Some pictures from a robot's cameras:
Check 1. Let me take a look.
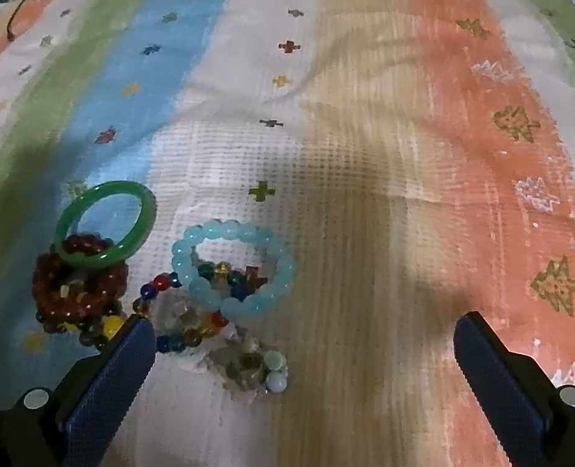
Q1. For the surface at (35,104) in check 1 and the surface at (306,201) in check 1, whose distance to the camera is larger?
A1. the surface at (35,104) in check 1

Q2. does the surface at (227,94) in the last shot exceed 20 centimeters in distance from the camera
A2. yes

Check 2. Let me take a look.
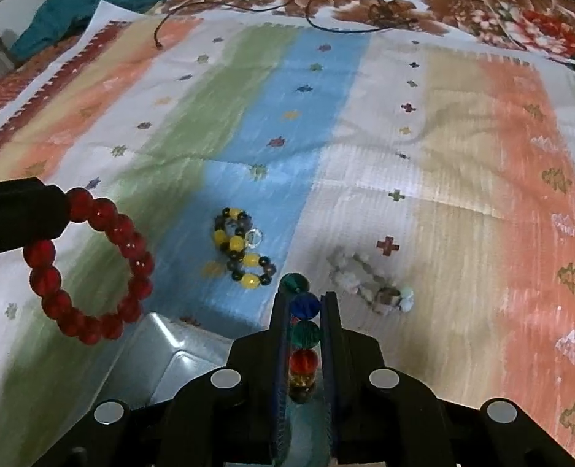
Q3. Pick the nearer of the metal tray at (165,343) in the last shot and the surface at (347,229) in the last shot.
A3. the metal tray at (165,343) in the last shot

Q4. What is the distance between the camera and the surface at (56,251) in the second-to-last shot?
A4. 22.1 centimeters

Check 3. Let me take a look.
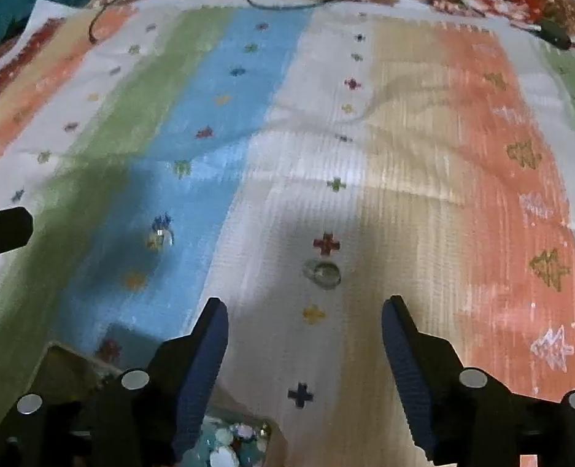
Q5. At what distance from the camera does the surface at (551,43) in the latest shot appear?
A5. 48.0 centimeters

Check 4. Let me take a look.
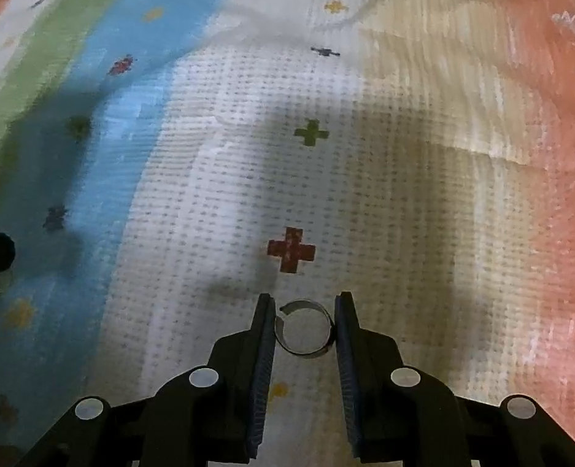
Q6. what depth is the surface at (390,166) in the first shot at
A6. 23.7 centimeters

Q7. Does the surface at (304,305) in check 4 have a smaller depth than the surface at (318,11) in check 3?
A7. yes

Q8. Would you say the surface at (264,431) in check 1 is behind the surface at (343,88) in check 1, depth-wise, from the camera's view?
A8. no

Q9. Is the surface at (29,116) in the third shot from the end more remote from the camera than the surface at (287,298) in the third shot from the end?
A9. yes

